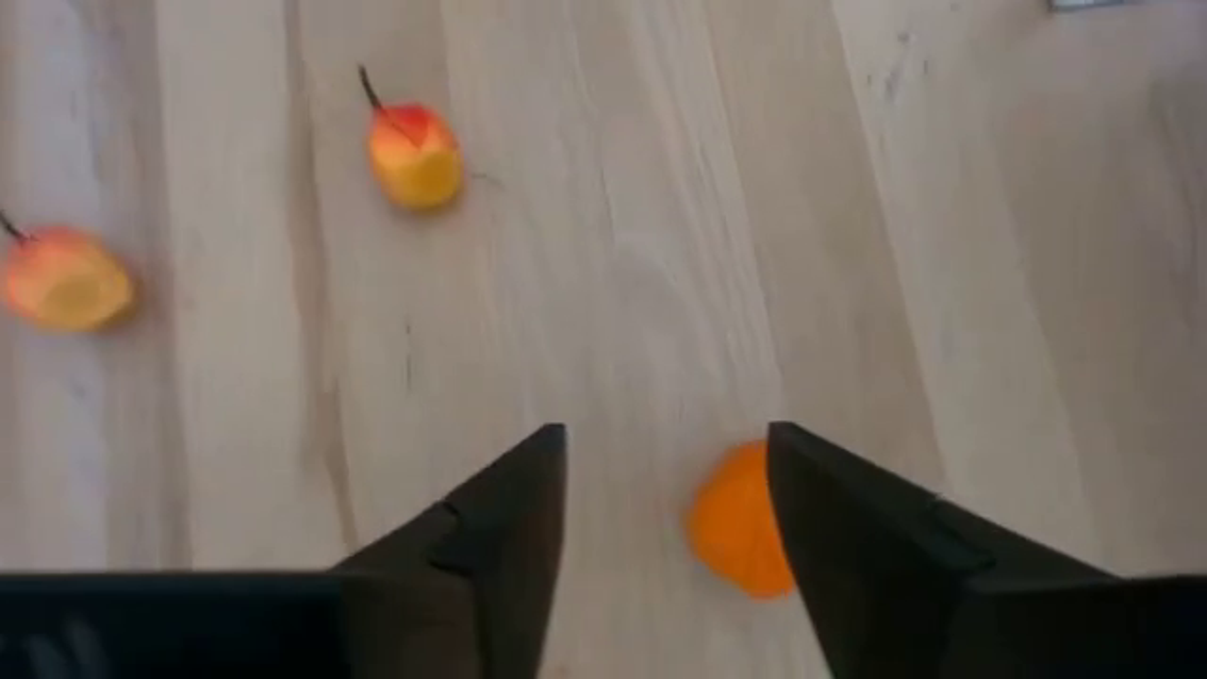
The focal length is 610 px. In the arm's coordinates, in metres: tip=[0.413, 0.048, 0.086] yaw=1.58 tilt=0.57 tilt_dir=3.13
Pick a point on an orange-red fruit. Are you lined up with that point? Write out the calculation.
Orange-red fruit: pixel (68, 285)
Going straight down, the gripper lands at: (636, 457)
Error right in the image ≈ -0.161 m
Error up in the image ≈ 0.045 m
Image right, in the arm's axes = (cos(yaw), sin(yaw)) = (cos(1.58), sin(1.58)) = (-0.009, 1.000)
Image up, in the arm's axes = (-sin(yaw), cos(yaw)) = (-1.000, -0.009)
Move = error right · image right + error up · image up = -0.161 · (-0.009, 1.000) + 0.045 · (-1.000, -0.009) = (-0.044, -0.161) m
Target = tip + move = (0.413, 0.048) + (-0.044, -0.161) = (0.369, -0.113) m
Distance to move = √((-0.044)² + (-0.161)²) = 0.167 m
Lined up (within 0.02 m)? 0.167 ≥ 0.02, so no
